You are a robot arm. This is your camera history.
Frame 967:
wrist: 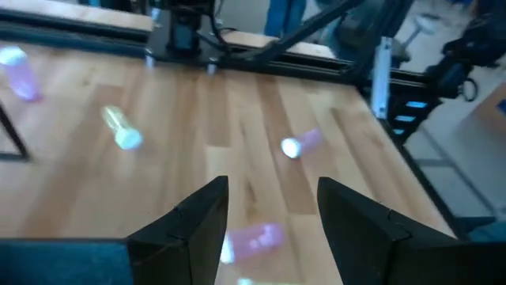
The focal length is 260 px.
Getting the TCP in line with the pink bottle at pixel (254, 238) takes 1.0 cm to the left and 11.8 cm down.
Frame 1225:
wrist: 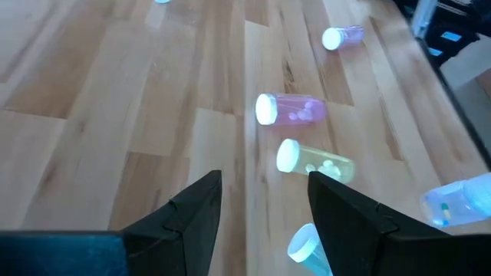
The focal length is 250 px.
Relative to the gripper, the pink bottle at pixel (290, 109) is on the right.
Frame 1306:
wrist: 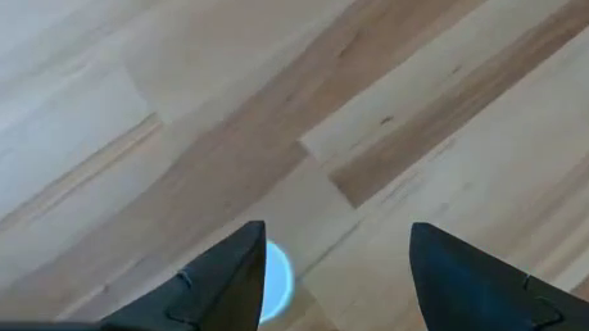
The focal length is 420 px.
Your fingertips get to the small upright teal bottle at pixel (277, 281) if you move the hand 2.4 cm to the left, 5.3 cm down and 5.9 cm forward.
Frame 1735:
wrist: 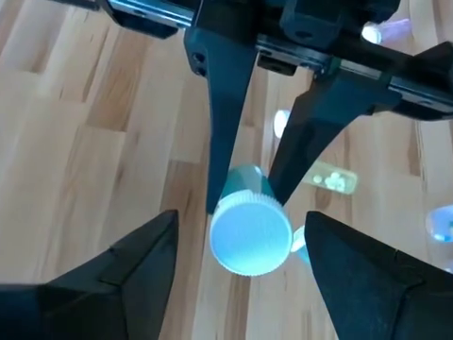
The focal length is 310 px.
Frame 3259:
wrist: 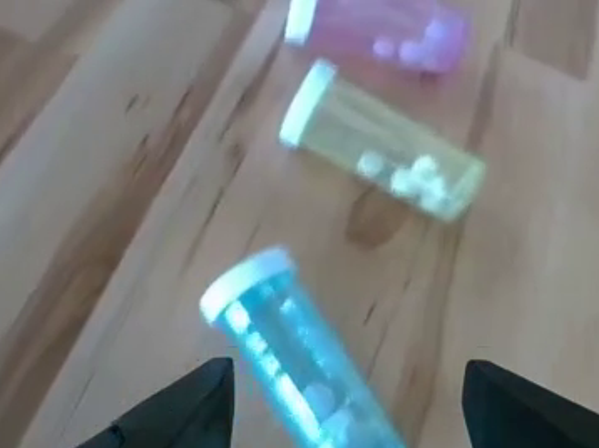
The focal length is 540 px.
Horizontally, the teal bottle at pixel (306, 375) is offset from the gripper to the left.
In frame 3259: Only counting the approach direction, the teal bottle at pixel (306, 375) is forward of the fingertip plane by 2.7 cm.
